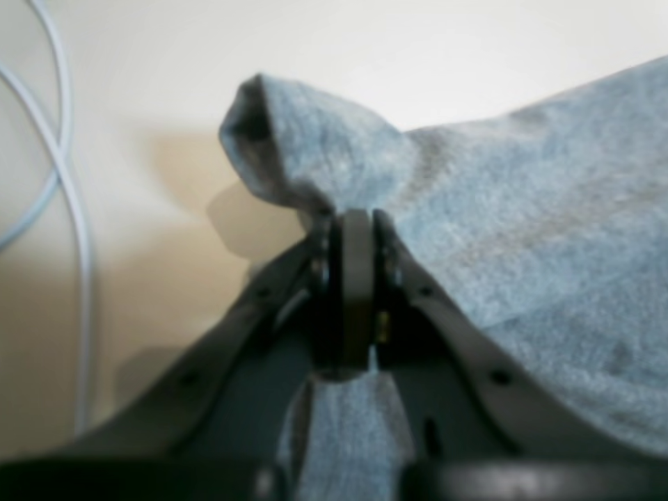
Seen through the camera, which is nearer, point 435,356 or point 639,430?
point 435,356

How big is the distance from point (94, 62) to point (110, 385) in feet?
0.501

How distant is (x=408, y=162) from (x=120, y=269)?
0.458 feet

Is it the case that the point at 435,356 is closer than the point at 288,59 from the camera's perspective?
Yes

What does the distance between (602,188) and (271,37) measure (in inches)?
6.49

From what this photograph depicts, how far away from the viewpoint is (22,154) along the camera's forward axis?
183 millimetres

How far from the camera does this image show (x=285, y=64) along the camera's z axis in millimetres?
178

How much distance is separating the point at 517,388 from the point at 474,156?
4.61 inches

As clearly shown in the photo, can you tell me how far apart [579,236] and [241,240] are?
146 mm

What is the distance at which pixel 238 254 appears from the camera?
0.580ft

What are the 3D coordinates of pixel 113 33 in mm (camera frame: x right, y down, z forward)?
(-105, -103, 184)

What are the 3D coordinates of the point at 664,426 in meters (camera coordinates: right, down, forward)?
(0.140, 0.074, 0.151)

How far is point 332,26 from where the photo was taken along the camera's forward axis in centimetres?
17.7

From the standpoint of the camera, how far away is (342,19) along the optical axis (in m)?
0.176

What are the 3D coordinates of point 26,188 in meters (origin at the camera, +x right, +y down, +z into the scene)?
(-0.144, -0.029, 0.182)

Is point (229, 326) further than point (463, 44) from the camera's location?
No

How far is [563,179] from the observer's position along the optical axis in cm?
16.3

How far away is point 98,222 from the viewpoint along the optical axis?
18.1 centimetres

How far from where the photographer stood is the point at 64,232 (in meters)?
0.182

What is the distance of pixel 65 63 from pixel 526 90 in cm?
21.7

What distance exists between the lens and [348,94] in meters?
0.175
